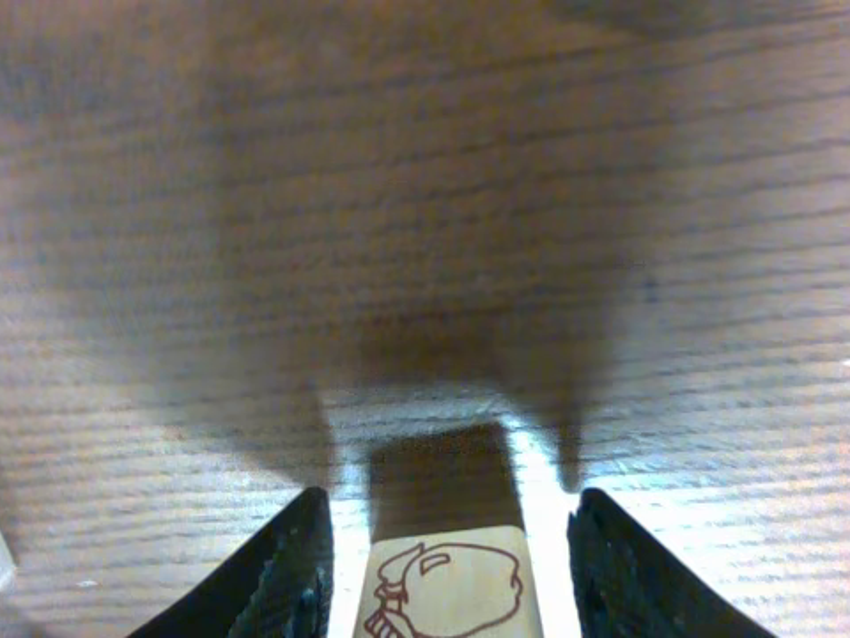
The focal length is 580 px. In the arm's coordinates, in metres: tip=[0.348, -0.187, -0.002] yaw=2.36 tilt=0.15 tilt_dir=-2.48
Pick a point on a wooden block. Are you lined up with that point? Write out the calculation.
Wooden block: pixel (448, 582)
Where the gripper would land: (441, 523)
Gap right in the picture: about 0.001 m
Gap up in the picture: about 0.001 m
Picture right, in the arm's axes = (cos(yaw), sin(yaw)) = (cos(2.36), sin(2.36)) = (-0.710, 0.704)
Picture up, in the arm's axes = (-sin(yaw), cos(yaw)) = (-0.704, -0.710)
Move = gap right * picture right + gap up * picture up = 0.001 * (-0.710, 0.704) + 0.001 * (-0.704, -0.710) = (-0.001, 0.000) m
Goal = tip + move = (0.348, -0.187) + (-0.001, 0.000) = (0.347, -0.187) m
Length of the move = sqrt((-0.001)^2 + 0.000^2) = 0.001 m
Lined up (within 0.02 m)? 0.001 < 0.02, so yes
